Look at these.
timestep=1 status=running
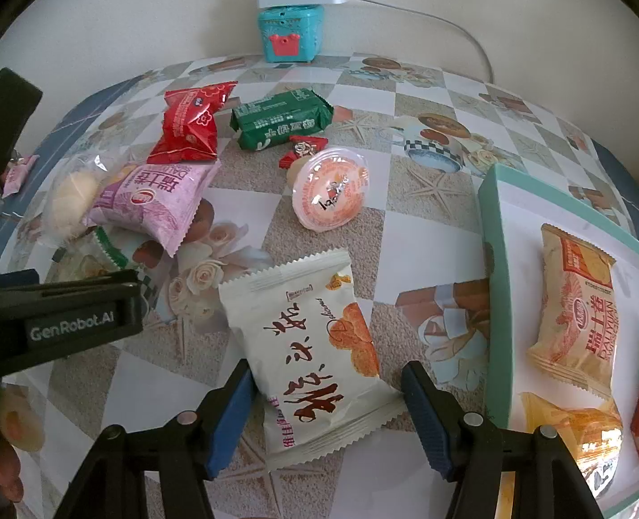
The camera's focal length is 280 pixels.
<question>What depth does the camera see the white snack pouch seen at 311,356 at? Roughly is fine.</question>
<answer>10 centimeters</answer>
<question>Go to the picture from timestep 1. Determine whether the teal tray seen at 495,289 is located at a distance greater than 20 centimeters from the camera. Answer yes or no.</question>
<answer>No</answer>
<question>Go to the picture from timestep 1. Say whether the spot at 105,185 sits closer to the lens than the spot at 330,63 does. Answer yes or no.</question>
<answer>Yes</answer>
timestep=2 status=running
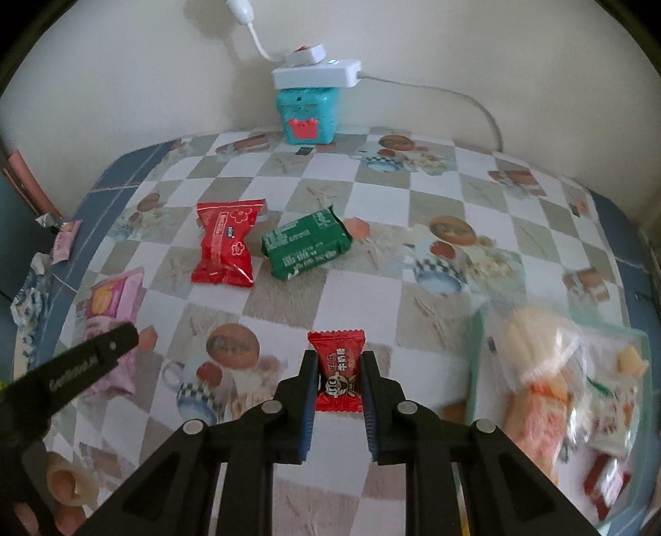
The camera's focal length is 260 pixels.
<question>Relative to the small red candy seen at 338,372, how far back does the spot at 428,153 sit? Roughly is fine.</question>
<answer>22 centimeters</answer>
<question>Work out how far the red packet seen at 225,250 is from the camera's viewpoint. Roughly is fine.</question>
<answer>22 centimeters</answer>
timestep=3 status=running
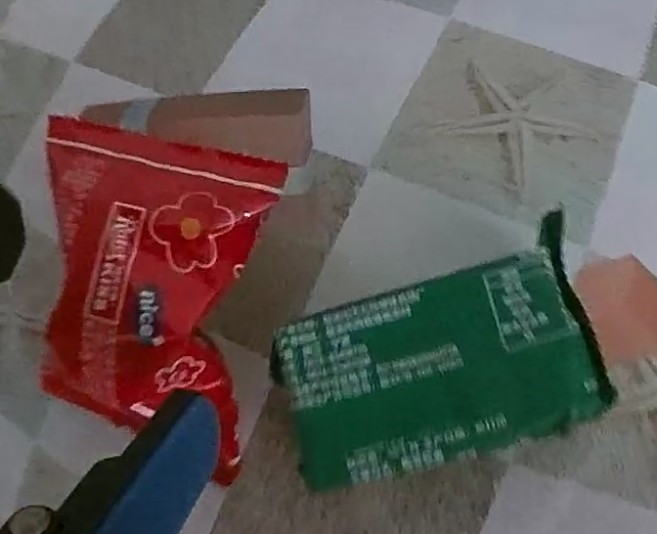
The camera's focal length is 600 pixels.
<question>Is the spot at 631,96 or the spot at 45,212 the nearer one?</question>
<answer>The spot at 631,96</answer>
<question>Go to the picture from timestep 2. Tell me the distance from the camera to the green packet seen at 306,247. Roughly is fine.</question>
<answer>22 centimeters</answer>
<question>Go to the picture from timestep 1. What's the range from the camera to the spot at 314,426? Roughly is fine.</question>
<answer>9 centimeters</answer>
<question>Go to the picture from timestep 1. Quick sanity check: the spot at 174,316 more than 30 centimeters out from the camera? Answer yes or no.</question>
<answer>No</answer>
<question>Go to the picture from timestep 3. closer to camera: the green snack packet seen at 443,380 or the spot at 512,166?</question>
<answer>The green snack packet seen at 443,380</answer>
